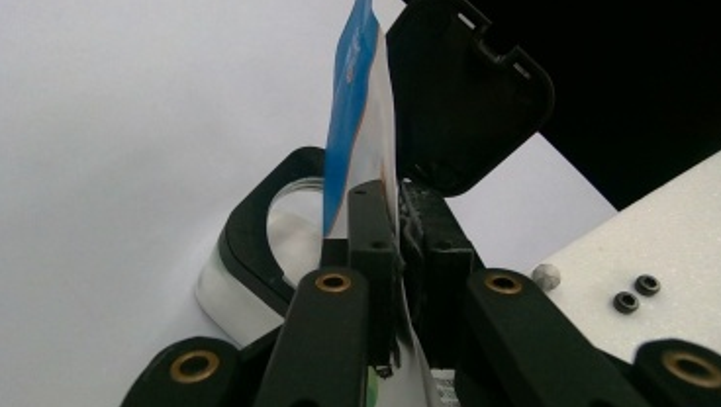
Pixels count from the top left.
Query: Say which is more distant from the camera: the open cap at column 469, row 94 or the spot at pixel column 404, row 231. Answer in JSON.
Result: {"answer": "open cap at column 469, row 94"}
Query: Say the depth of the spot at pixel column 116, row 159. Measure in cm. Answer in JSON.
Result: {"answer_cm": 23.5}
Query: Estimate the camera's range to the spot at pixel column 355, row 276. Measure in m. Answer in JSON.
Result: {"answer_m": 0.077}
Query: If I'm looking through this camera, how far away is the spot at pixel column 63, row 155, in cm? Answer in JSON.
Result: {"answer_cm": 22.2}
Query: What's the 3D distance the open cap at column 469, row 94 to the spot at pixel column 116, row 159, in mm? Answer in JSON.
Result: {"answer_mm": 192}
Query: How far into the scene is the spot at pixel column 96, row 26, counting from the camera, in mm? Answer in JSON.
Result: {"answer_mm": 270}
